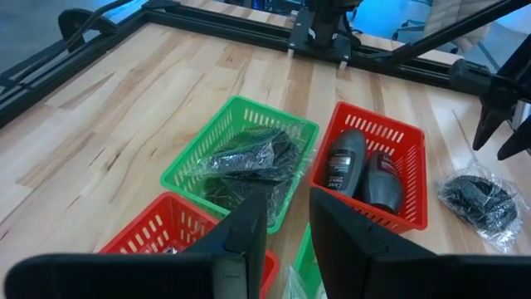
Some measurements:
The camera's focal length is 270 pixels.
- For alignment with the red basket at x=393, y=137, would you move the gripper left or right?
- Hmm, right.
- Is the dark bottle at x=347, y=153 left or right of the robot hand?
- From what I can see, right.
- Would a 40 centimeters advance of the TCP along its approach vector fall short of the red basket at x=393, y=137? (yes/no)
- no
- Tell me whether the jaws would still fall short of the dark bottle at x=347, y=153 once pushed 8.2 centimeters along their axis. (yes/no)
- yes
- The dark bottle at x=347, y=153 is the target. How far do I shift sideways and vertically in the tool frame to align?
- Move 8.1 centimeters to the right and 5.1 centimeters down.
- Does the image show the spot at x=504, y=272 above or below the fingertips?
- The spot at x=504, y=272 appears below the fingertips in the image.
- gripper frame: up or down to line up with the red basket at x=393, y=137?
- In the gripper's own frame, pointing straight at the red basket at x=393, y=137 requires the gripper to move down.
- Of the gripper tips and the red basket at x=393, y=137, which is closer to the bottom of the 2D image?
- The gripper tips are nearer the bottom of the 2D image than the red basket at x=393, y=137.
